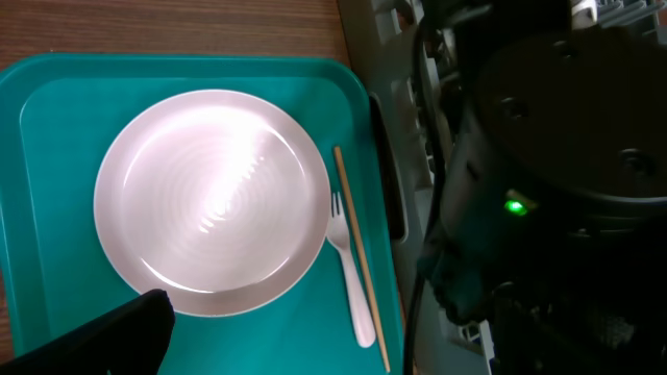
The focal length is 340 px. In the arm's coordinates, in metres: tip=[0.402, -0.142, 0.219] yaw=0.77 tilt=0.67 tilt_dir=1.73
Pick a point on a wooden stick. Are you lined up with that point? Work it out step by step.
Wooden stick: pixel (337, 149)
Going straight down, the gripper lands at: (230, 244)
Offset right in the image ≈ 0.099 m
Offset up in the image ≈ 0.091 m
Image right, in the arm's axes = (cos(yaw), sin(yaw)) = (cos(0.77), sin(0.77)) = (0.718, 0.696)
Image up, in the arm's axes = (-sin(yaw), cos(yaw)) = (-0.696, 0.718)
Move = offset right × image right + offset up × image up = 0.099 × (0.718, 0.696) + 0.091 × (-0.696, 0.718) = (0.008, 0.134) m
Target = tip + move = (0.402, -0.142) + (0.008, 0.134) = (0.410, -0.008) m
Distance to move = √(0.008² + 0.134²) = 0.134 m
Lined up (within 0.02 m)? 0.134 ≥ 0.02, so no
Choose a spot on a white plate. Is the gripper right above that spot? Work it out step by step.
White plate: pixel (214, 194)
Going straight down, the gripper lands at: (230, 244)
Offset right in the image ≈ -0.015 m
Offset up in the image ≈ 0.042 m
Image right, in the arm's axes = (cos(yaw), sin(yaw)) = (cos(0.77), sin(0.77)) = (0.718, 0.696)
Image up, in the arm's axes = (-sin(yaw), cos(yaw)) = (-0.696, 0.718)
Move = offset right × image right + offset up × image up = -0.015 × (0.718, 0.696) + 0.042 × (-0.696, 0.718) = (-0.040, 0.020) m
Target = tip + move = (0.402, -0.142) + (-0.040, 0.020) = (0.362, -0.122) m
Distance to move = √((-0.040)² + 0.020²) = 0.045 m
Lined up (within 0.02 m)? 0.045 ≥ 0.02, so no
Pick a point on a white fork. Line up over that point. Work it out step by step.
White fork: pixel (337, 229)
Going straight down, the gripper lands at: (230, 244)
Offset right in the image ≈ 0.099 m
Offset up in the image ≈ 0.011 m
Image right, in the arm's axes = (cos(yaw), sin(yaw)) = (cos(0.77), sin(0.77)) = (0.718, 0.696)
Image up, in the arm's axes = (-sin(yaw), cos(yaw)) = (-0.696, 0.718)
Move = offset right × image right + offset up × image up = 0.099 × (0.718, 0.696) + 0.011 × (-0.696, 0.718) = (0.063, 0.077) m
Target = tip + move = (0.402, -0.142) + (0.063, 0.077) = (0.465, -0.065) m
Distance to move = √(0.063² + 0.077²) = 0.099 m
Lined up before the move (within 0.02 m)? 0.099 ≥ 0.02, so no
